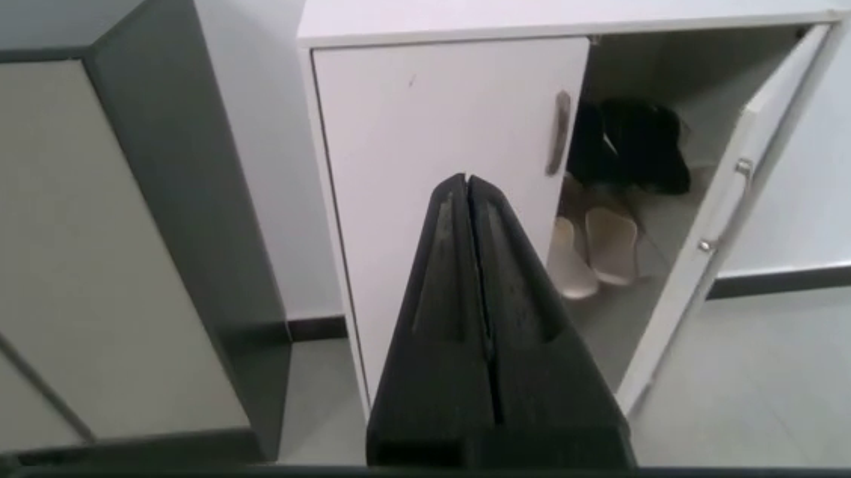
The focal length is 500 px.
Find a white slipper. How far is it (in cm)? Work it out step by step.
Pixel: (611, 228)
Opposite edges: (587, 246), (634, 246)
Apparent size = 634 - 587 = 47 px
Actual size ≈ 7.0 cm
Depth = focal length × actual size / apparent size = 500 × 7.0 / 47 = 74.5 cm
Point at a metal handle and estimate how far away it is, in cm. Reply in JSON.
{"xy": [565, 103], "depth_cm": 43.2}
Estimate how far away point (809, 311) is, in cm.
105.8
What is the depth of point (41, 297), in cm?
53.4
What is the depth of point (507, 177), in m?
0.482
